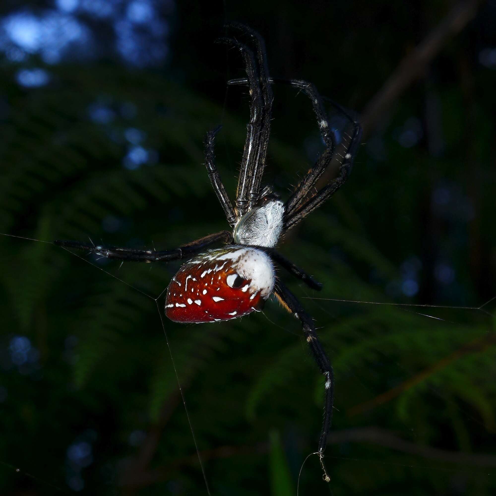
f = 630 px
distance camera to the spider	7.9 cm.
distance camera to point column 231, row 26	7.7 cm.
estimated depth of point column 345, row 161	8.1 cm.
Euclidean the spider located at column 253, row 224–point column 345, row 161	1.4 cm.
